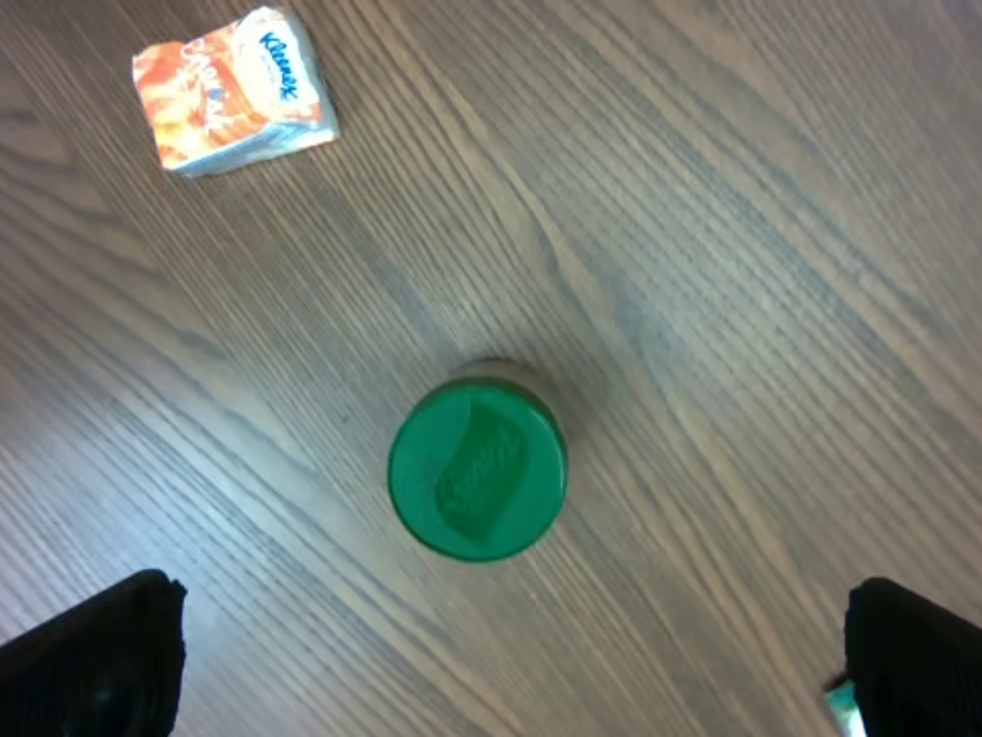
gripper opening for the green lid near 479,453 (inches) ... 2.5
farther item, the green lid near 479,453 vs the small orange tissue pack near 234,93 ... small orange tissue pack
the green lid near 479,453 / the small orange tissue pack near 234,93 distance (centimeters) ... 18.5
